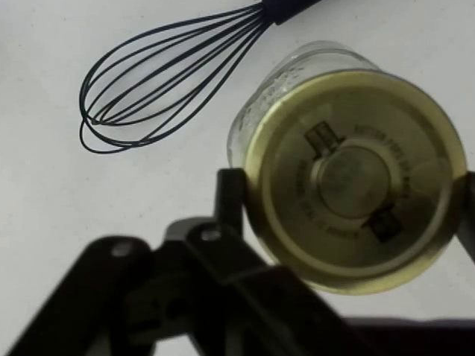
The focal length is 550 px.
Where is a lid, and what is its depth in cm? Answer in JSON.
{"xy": [355, 161], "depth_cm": 15.7}
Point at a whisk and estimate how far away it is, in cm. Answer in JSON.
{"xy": [159, 76], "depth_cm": 37.5}
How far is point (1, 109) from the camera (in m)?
0.394
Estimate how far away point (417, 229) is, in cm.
15.8
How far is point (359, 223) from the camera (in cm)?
15.8
